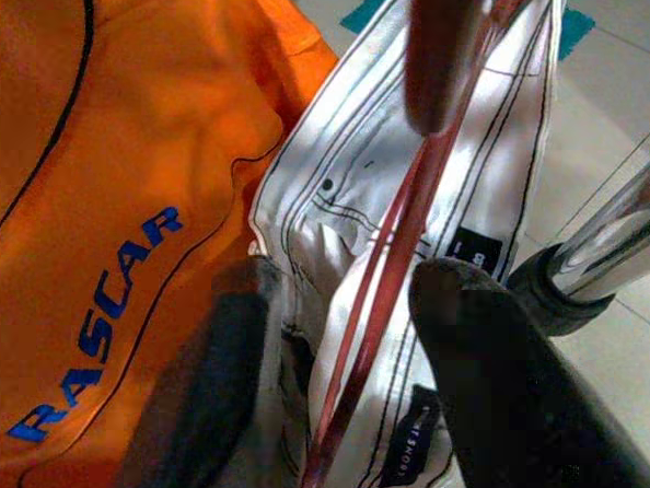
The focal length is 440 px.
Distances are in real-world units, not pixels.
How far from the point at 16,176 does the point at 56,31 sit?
5.8 cm

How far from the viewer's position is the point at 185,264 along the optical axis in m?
0.287

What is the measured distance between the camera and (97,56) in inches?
7.37

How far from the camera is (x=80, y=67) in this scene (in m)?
0.180

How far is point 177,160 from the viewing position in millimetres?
249

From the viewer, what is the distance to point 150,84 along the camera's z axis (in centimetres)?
21.7

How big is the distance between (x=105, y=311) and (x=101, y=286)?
0.017m

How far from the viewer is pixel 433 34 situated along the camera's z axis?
71mm

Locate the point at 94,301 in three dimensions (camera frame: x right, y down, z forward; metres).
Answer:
(-0.120, 0.030, 0.228)

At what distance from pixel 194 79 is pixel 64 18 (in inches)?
3.12

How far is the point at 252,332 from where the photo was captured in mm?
67

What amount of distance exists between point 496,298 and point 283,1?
0.270m

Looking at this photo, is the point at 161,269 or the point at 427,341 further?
the point at 161,269

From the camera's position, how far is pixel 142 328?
272mm

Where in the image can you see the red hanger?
(387, 269)

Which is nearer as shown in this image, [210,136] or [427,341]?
[427,341]

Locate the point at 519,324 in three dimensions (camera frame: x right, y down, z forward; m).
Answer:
(0.031, 0.013, 0.072)
